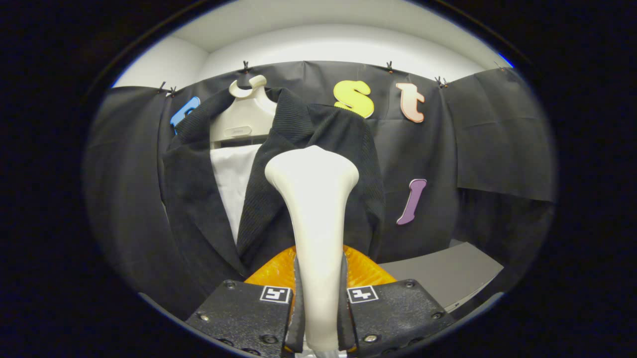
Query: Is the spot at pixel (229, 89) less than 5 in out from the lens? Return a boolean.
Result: false
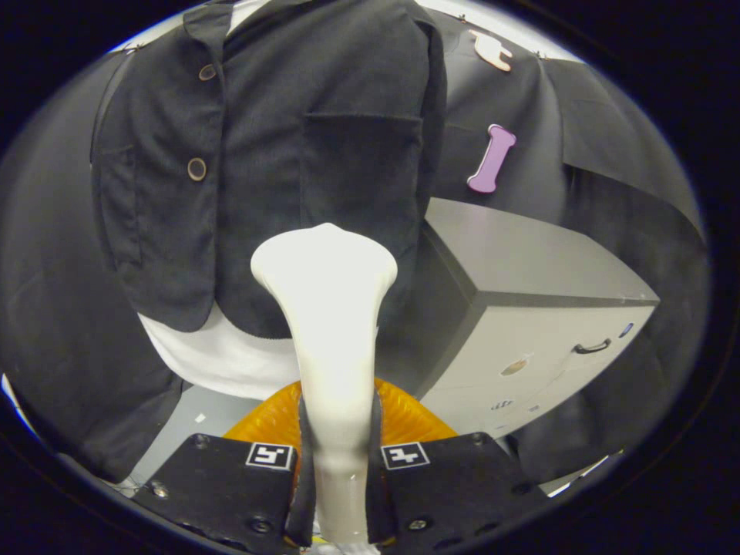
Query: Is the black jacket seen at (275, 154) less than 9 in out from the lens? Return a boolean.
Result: true
